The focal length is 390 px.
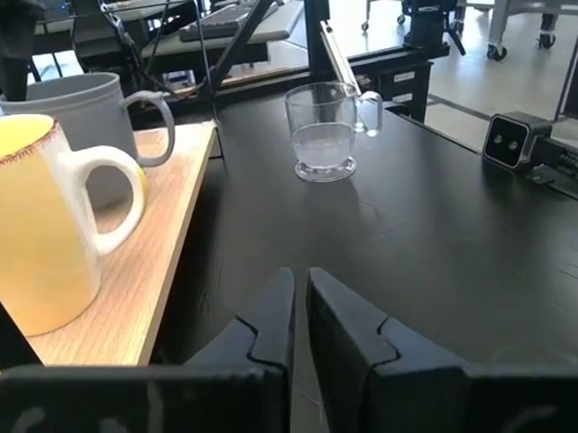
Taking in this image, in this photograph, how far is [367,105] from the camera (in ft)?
1.283

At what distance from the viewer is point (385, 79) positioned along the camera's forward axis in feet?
2.556

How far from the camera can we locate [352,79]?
2.160 feet

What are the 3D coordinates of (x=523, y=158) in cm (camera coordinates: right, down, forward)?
(21.8, -5.4, 37.6)

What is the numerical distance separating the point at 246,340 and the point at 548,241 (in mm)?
310

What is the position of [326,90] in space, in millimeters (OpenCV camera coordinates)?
(39, -133, 415)

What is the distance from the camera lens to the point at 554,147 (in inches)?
14.06

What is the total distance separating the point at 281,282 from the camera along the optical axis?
95 mm

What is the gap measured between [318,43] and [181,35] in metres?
0.383

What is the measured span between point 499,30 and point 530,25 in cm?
64.1

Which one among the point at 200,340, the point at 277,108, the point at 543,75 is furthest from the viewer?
the point at 543,75

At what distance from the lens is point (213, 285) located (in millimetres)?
294

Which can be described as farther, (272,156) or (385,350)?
(272,156)

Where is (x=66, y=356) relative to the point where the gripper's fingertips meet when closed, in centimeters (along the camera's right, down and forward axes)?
(-11.9, 5.3, 8.4)

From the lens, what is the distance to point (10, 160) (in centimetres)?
15.7

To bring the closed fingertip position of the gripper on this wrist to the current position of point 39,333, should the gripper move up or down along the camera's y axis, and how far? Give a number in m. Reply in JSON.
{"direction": "down", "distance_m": 0.045}

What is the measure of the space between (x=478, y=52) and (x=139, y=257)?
4.446 metres

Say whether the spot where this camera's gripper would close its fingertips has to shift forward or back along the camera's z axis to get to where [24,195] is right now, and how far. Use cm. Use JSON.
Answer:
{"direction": "forward", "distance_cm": 5.7}

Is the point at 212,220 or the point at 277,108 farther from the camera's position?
the point at 277,108

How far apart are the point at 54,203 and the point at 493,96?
10.983 feet

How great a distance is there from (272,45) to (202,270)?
0.732 m

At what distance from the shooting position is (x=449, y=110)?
2.903m

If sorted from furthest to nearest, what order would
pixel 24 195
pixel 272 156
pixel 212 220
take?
1. pixel 272 156
2. pixel 212 220
3. pixel 24 195

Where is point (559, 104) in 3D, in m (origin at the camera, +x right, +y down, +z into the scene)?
(1.670, -0.697, 2.507)

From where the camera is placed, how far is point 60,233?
0.616 ft

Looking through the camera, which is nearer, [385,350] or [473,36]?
[385,350]

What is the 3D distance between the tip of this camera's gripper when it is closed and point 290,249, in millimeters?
212
